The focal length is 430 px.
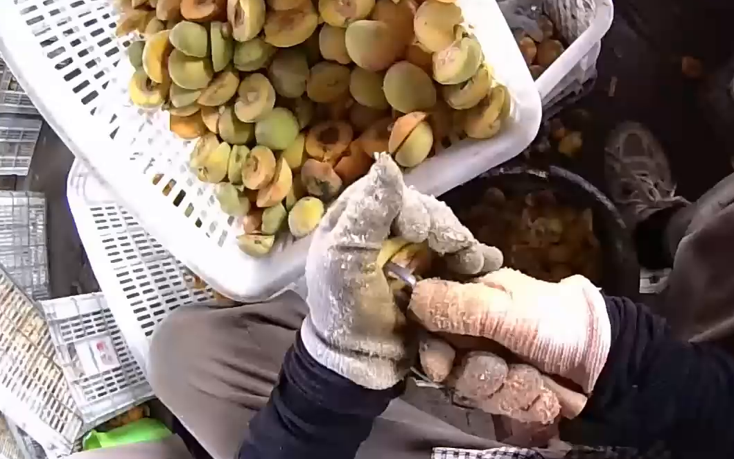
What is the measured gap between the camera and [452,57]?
1.041ft

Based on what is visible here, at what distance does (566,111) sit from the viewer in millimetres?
584

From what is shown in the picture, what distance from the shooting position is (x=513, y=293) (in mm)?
206

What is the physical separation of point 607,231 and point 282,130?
0.381m

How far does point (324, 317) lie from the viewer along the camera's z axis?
0.749 feet

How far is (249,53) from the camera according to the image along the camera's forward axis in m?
0.379

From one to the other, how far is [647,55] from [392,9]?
452 millimetres

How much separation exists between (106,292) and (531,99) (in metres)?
0.788

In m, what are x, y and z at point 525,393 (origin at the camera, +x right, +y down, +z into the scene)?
(0.079, 0.086, 0.199)

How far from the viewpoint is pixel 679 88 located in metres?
0.490

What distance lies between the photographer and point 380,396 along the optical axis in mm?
244

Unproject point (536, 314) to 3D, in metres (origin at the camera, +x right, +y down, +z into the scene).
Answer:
(0.082, 0.043, 0.196)

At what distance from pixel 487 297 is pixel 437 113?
0.215m

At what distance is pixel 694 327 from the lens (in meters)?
0.250

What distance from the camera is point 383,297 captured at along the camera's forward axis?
0.741 ft

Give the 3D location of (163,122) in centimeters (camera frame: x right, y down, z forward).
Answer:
(-24.2, -12.0, 45.0)

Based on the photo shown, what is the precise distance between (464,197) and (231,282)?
1.106 ft
